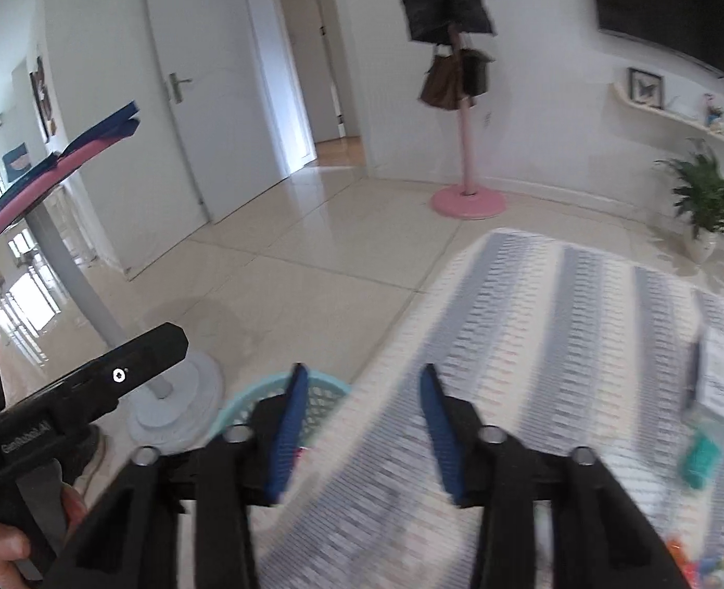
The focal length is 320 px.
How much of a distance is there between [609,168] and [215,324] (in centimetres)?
186.5

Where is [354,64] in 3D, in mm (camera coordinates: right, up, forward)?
(-49, 1317, 1493)

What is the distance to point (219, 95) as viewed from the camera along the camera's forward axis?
5.269 feet

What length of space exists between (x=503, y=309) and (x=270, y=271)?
108.2 centimetres

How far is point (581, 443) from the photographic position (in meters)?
0.21

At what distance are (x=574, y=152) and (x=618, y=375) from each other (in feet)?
4.65

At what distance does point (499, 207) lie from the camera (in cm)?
135.9

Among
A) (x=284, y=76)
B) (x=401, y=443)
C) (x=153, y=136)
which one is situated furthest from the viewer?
(x=284, y=76)

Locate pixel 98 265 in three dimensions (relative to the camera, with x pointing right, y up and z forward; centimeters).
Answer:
(-210.0, 23.1, 190.2)

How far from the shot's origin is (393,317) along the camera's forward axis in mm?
962

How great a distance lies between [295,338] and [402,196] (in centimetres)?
104.7

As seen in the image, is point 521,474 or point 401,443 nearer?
point 521,474

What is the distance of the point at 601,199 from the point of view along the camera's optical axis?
3.998 feet

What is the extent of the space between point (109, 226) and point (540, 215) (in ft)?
7.37

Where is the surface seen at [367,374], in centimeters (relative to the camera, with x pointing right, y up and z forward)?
(0.6, -8.6, 33.8)

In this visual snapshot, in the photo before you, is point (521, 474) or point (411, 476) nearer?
point (521, 474)

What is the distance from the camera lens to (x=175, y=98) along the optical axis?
53.54 inches

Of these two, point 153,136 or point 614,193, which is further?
point 153,136

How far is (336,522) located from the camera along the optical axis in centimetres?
21.0

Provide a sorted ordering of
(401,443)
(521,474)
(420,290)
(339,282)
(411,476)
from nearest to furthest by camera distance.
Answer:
(521,474), (411,476), (401,443), (420,290), (339,282)

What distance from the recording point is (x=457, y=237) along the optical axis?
1253 mm

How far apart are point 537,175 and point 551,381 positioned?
1474mm

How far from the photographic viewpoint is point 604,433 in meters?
0.21
